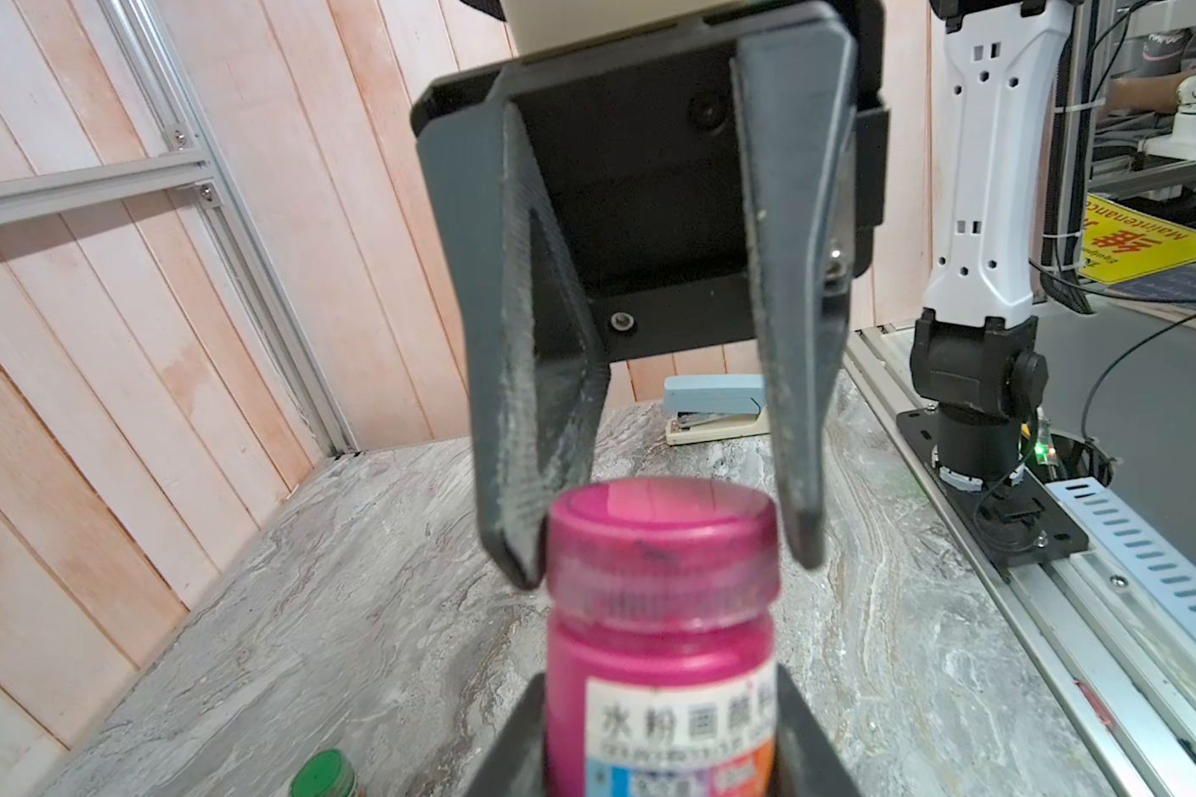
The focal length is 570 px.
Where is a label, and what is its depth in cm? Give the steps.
Pixel: (680, 745)
Opposite edges: (585, 745), (773, 745)
Size in pixels = 773 - 585 = 188 px
True size ~ 2.3 cm
Depth = focal length * true size / size in pixels = 570 * 2.3 / 188 = 7.0 cm
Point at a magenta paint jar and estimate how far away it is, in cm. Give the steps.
Pixel: (623, 773)
Opposite edges: (548, 662), (774, 663)
Size in pixels = sqrt((774 - 548)**2 + (663 - 662)**2) = 226 px
True size ~ 2.8 cm
Depth = focal length * true size / size in pixels = 570 * 2.8 / 226 = 7.1 cm
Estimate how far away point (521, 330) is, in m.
0.096
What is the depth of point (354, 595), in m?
0.532
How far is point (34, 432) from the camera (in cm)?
47.5
